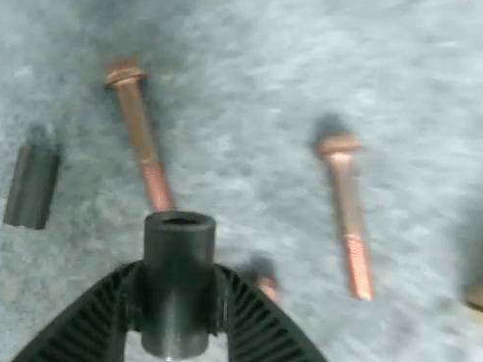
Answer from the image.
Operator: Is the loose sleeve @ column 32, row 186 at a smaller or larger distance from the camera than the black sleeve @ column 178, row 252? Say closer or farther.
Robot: Farther.
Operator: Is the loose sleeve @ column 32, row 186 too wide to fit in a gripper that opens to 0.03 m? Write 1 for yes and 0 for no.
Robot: 0
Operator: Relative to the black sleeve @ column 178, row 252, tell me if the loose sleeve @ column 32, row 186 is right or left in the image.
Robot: Left.
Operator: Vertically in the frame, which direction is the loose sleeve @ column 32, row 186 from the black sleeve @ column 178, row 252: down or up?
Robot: Up.
